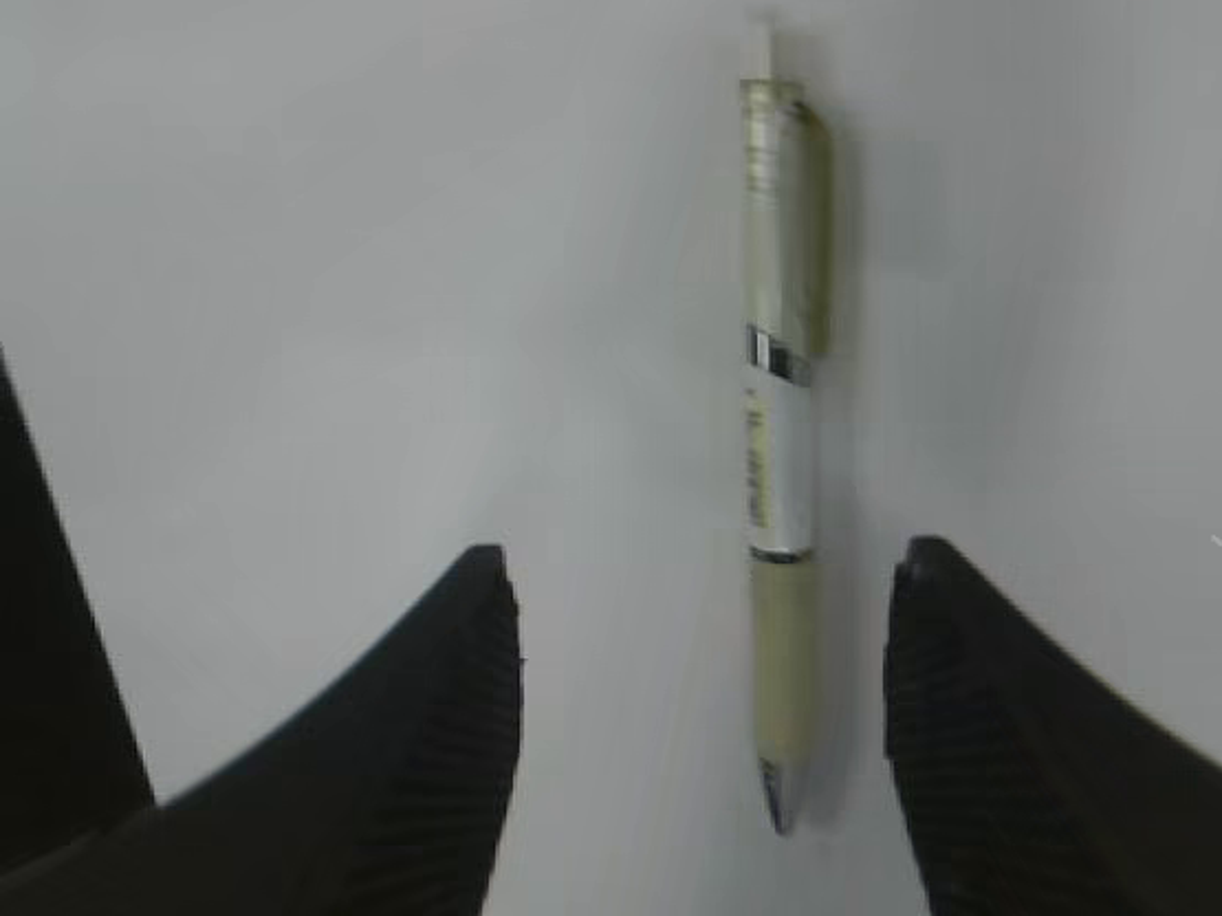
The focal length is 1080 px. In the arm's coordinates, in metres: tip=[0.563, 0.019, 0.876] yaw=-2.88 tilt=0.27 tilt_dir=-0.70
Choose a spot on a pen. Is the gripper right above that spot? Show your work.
Pen: pixel (784, 135)
Going straight down, the gripper lands at: (756, 398)
Gap right in the image ≈ 0.004 m
Gap up in the image ≈ 0.047 m
Image right, in the arm's axes = (cos(yaw), sin(yaw)) = (cos(-2.88), sin(-2.88)) = (-0.966, -0.259)
Image up, in the arm's axes = (-sin(yaw), cos(yaw)) = (0.259, -0.966)
Move = gap right · image right + gap up · image up = 0.004 · (-0.966, -0.259) + 0.047 · (0.259, -0.966) = (0.008, -0.046) m
Target = tip + move = (0.563, 0.019) + (0.008, -0.046) = (0.571, -0.027) m
Length of the move = √(0.008² + (-0.046)²) = 0.047 m
Lined up (within 0.02 m)? 0.047 ≥ 0.02, so no
